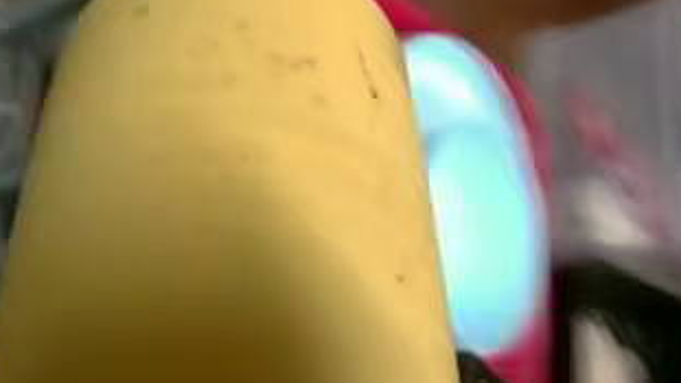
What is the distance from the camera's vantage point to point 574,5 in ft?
2.175

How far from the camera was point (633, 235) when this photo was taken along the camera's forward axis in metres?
0.497

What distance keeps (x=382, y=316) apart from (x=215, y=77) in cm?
3.5

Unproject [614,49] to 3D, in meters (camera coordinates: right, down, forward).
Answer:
(0.185, -0.099, 0.521)

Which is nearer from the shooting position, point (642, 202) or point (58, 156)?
point (58, 156)

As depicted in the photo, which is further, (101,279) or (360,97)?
(360,97)

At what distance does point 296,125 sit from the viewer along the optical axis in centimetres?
8.5

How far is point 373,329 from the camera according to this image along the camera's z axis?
0.076 m

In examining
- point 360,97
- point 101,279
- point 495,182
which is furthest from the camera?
point 495,182

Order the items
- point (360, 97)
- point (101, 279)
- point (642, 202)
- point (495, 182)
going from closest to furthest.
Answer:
point (101, 279), point (360, 97), point (495, 182), point (642, 202)

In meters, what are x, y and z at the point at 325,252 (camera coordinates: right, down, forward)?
(-0.002, 0.006, 0.077)

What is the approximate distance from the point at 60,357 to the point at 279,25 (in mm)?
51

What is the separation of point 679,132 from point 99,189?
1.529ft

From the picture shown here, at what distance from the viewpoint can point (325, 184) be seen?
3.24 inches

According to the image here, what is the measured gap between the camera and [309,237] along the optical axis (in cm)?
7.7

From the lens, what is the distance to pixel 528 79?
22.20 inches

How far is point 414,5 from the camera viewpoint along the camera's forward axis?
45.4 cm

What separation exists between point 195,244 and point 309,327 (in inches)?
0.56

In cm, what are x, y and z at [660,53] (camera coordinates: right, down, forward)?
(20.5, -9.1, 49.7)

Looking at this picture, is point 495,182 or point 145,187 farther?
point 495,182

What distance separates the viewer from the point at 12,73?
0.219 m

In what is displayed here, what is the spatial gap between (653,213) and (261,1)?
1.439 feet

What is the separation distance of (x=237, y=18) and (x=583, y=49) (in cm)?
48.9
